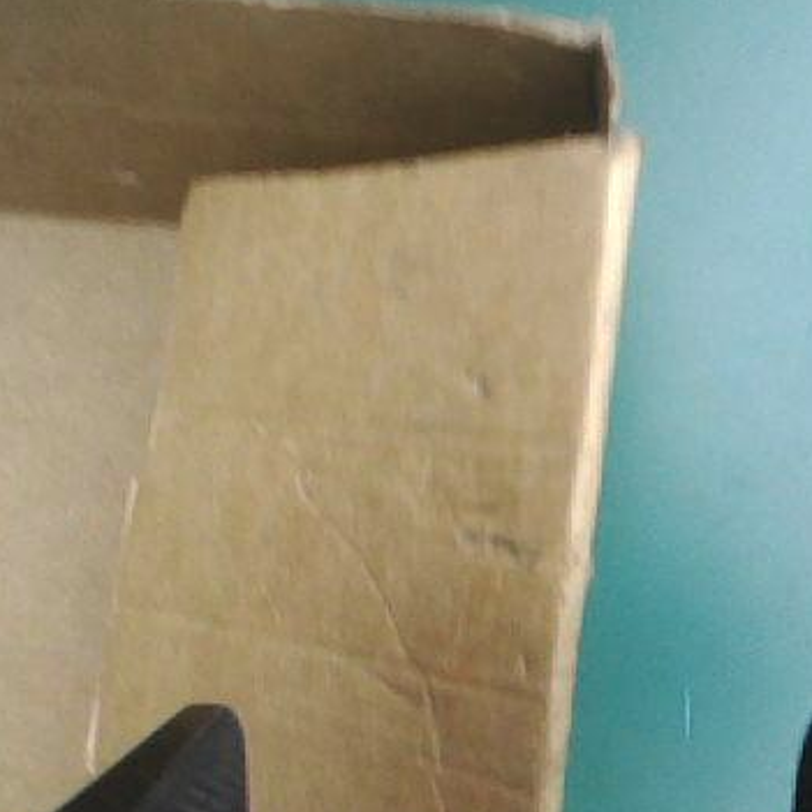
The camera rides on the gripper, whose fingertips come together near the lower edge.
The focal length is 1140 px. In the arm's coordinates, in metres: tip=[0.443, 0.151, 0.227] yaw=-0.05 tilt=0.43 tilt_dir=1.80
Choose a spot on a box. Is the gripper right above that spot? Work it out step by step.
Box: at (28, 394)
Spot straight below the gripper: (587, 664)
Error right in the picture ≈ -0.130 m
Error up in the picture ≈ 0.060 m
Picture right, in the arm's axes = (cos(yaw), sin(yaw)) = (cos(-0.05), sin(-0.05)) = (0.999, -0.050)
Picture up, in the arm's axes = (-sin(yaw), cos(yaw)) = (0.050, 0.999)
Move = error right × picture right + error up × picture up = -0.130 × (0.999, -0.050) + 0.060 × (0.050, 0.999) = (-0.127, 0.066) m
Target = tip + move = (0.443, 0.151) + (-0.127, 0.066) = (0.316, 0.217) m
Distance to move = √((-0.127)² + 0.066²) = 0.143 m
Lined up (within 0.02 m)? 0.143 ≥ 0.02, so no
